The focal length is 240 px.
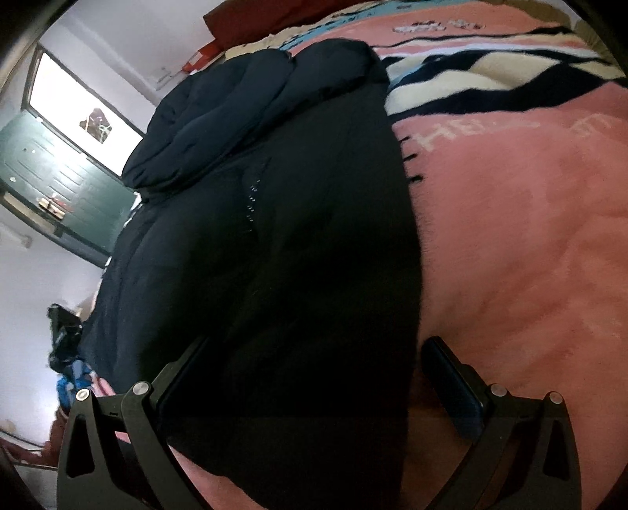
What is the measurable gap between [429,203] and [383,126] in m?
0.06

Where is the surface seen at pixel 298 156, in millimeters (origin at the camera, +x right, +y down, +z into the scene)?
(-12, -68, 138)

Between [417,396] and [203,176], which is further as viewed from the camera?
[203,176]

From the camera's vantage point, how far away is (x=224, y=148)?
0.19 m

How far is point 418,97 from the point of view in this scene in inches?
6.52

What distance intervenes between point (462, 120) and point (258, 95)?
0.17 metres

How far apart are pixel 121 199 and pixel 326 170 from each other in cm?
233.3

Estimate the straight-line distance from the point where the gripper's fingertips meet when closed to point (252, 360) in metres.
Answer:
0.04

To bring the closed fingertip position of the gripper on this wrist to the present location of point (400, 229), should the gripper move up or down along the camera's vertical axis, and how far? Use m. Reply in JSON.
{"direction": "up", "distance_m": 0.052}

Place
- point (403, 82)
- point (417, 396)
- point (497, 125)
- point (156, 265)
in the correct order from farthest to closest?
1. point (403, 82)
2. point (156, 265)
3. point (497, 125)
4. point (417, 396)

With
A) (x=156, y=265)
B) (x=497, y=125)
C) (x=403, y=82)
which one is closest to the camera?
(x=497, y=125)

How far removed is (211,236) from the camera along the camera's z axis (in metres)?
0.14

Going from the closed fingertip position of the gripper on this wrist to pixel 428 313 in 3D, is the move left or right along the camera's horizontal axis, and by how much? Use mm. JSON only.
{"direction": "right", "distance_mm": 42}

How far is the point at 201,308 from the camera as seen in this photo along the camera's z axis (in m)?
0.12

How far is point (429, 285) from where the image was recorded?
3.55 inches

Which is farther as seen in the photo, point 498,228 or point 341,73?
point 341,73

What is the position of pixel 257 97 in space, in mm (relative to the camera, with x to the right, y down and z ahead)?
(-56, -154, 176)

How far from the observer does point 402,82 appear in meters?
0.19

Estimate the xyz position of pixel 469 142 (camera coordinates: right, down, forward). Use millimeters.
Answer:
(85, -71, 105)

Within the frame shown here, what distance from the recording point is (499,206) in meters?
0.09

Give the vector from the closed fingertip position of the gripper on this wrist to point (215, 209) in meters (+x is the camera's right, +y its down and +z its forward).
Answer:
(-0.069, -0.074, 0.016)

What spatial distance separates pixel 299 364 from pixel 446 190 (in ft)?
0.33

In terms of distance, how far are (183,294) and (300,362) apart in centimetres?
8.2

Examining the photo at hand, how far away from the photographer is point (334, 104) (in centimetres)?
16.8

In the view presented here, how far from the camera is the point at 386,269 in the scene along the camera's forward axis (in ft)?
0.32

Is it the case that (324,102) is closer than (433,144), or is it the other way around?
(433,144)

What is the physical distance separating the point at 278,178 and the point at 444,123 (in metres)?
0.12
